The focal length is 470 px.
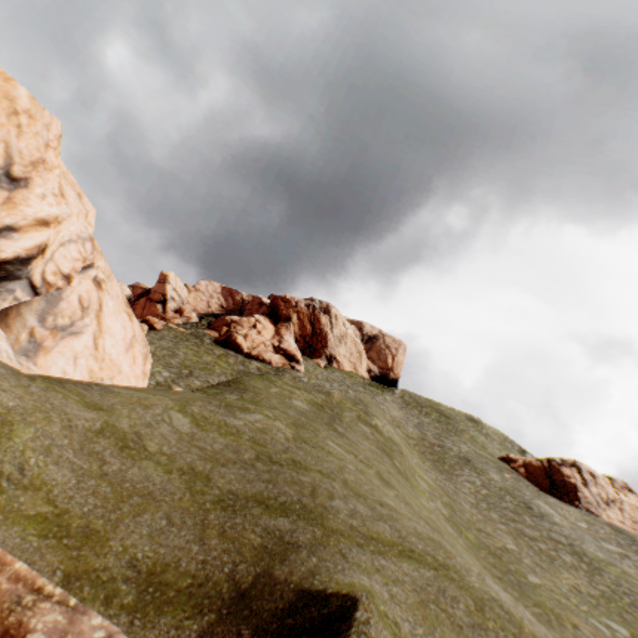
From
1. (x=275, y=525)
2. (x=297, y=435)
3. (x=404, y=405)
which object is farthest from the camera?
(x=404, y=405)

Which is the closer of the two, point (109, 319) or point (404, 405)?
point (109, 319)

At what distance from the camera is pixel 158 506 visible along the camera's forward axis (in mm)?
9690

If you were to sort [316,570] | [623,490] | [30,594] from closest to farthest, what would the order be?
[30,594]
[316,570]
[623,490]

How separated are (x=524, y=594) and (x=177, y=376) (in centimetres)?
3349

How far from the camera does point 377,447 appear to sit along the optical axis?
86.1 ft

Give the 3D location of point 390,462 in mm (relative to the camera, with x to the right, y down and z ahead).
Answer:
(3737, 7493, 25084)

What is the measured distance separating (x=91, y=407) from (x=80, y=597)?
664 cm

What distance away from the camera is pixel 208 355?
56464 millimetres

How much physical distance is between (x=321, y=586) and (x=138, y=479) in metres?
5.22

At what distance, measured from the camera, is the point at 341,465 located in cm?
1608

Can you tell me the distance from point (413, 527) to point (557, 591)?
1527cm

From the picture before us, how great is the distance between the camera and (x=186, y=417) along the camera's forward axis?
48.5 ft

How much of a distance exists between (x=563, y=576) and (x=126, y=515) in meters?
24.7

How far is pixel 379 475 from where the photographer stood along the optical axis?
19.3 m

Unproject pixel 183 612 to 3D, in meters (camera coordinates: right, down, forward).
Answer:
(-1.98, 4.25, 6.93)

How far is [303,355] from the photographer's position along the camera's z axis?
7189 cm

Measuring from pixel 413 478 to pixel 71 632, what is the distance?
23272 millimetres

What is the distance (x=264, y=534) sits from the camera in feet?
30.8

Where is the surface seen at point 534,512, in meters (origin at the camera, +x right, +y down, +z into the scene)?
(15.61, 14.04, 35.03)

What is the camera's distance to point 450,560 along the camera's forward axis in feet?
34.3

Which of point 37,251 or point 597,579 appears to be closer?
point 37,251
